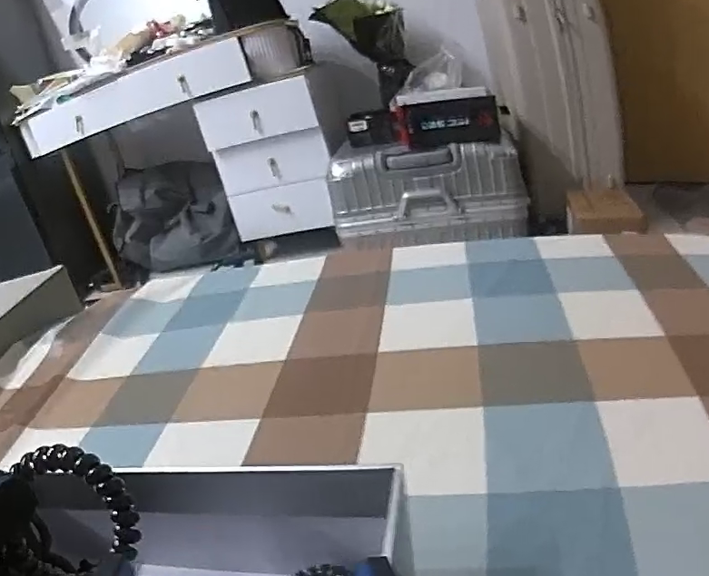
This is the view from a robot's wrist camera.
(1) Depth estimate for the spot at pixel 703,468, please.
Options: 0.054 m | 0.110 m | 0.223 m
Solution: 0.223 m
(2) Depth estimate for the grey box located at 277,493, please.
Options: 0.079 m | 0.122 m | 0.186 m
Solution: 0.186 m
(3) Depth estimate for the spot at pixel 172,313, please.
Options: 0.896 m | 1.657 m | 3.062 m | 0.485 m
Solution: 0.485 m
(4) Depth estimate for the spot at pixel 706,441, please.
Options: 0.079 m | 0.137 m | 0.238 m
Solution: 0.238 m
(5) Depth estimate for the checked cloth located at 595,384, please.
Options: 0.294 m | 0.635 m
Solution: 0.294 m
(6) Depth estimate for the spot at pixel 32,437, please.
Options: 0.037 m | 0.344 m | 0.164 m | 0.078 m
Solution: 0.344 m
